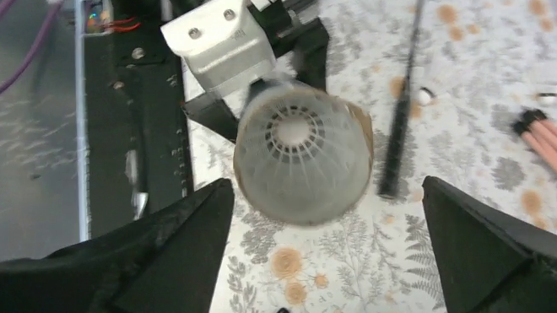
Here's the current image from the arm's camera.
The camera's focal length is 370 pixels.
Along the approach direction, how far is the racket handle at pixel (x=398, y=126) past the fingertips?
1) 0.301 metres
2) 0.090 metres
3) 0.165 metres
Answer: 1)
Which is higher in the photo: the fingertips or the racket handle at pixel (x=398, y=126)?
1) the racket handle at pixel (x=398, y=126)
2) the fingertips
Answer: 1)
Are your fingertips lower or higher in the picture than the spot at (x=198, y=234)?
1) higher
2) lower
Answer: 1)
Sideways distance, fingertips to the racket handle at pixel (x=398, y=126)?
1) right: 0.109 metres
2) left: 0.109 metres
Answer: 1)
